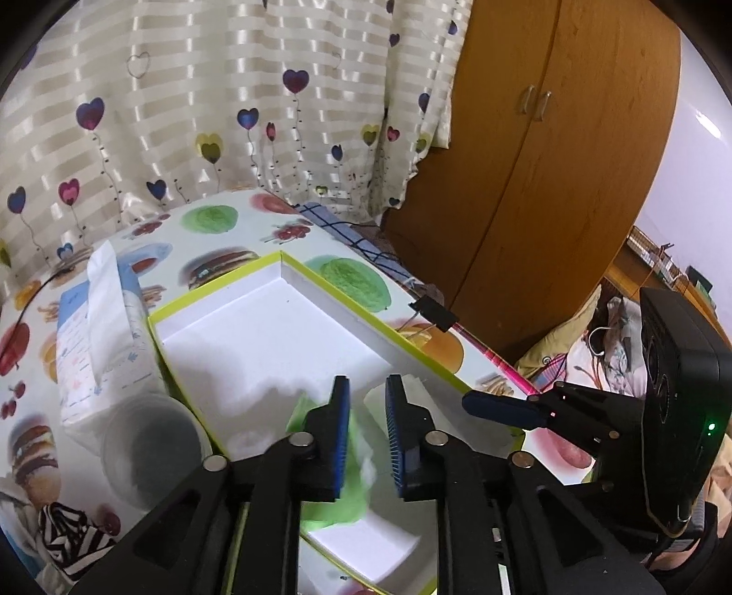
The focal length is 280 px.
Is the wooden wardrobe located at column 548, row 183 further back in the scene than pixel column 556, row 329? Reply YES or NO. NO.
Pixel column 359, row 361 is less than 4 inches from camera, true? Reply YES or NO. NO.
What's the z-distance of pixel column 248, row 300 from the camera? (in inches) 10.4
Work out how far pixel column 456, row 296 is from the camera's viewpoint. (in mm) 1032
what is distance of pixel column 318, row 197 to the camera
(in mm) 770
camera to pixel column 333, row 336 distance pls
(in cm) 25.4
